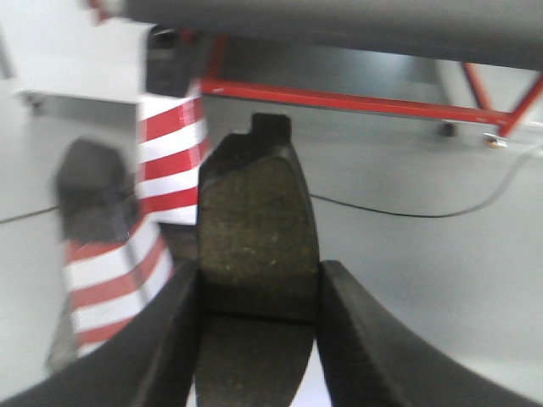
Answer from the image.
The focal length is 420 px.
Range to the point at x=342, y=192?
156.1 cm.

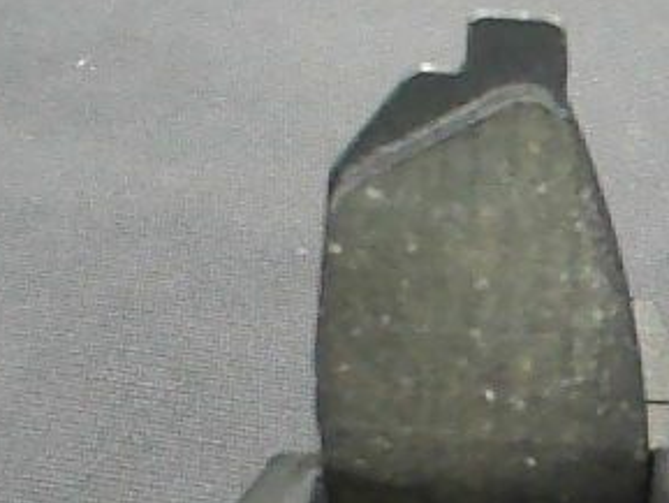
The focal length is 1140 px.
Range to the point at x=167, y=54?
57.8 cm.

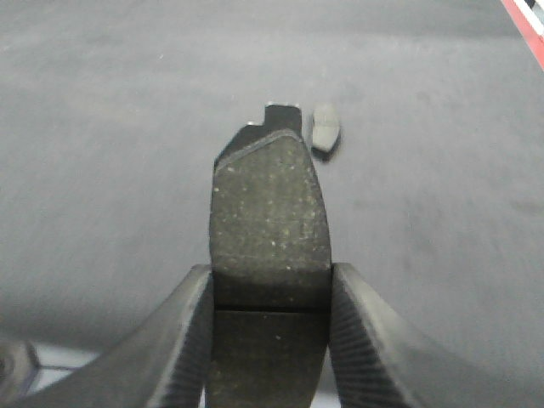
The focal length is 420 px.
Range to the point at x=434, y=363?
7.3 cm.

